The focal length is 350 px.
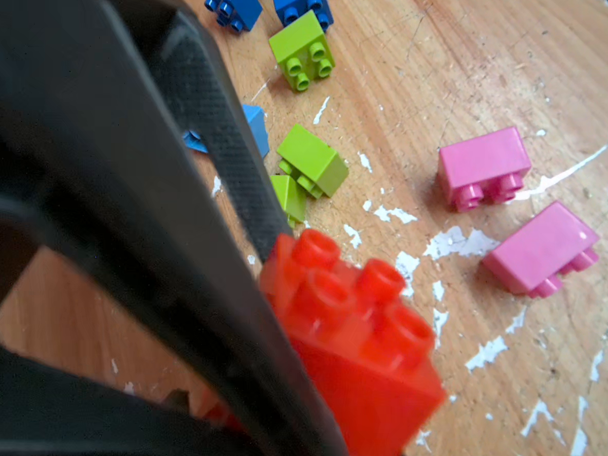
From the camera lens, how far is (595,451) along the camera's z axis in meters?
0.159

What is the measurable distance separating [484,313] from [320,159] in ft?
0.347

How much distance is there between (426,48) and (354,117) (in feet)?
0.182

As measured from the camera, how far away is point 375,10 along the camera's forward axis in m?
0.227

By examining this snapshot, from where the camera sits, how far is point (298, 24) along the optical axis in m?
0.206

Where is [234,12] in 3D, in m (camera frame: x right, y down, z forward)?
(-0.051, -0.146, 0.239)

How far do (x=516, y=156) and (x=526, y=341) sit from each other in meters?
0.079

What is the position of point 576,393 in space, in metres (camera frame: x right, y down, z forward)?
(0.114, 0.065, 0.164)

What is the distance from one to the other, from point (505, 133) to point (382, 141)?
64 mm

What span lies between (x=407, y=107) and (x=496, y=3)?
7.2cm

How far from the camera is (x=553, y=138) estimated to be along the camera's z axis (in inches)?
7.25

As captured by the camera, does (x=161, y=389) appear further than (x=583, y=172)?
Yes

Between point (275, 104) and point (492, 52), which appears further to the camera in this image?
point (275, 104)

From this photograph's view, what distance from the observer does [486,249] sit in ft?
0.602

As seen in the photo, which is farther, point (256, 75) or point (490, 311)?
point (256, 75)

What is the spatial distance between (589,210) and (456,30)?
11.3cm

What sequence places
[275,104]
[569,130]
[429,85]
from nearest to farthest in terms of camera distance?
[569,130], [429,85], [275,104]

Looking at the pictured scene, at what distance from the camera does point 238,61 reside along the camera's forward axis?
253 mm

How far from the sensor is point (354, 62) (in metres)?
0.225

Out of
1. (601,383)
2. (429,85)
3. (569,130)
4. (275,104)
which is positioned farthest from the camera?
(275,104)

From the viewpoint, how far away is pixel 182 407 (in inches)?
3.22

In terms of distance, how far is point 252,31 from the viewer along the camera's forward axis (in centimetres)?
25.5

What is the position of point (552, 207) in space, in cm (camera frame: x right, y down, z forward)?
(9.8, -0.8, 15.1)
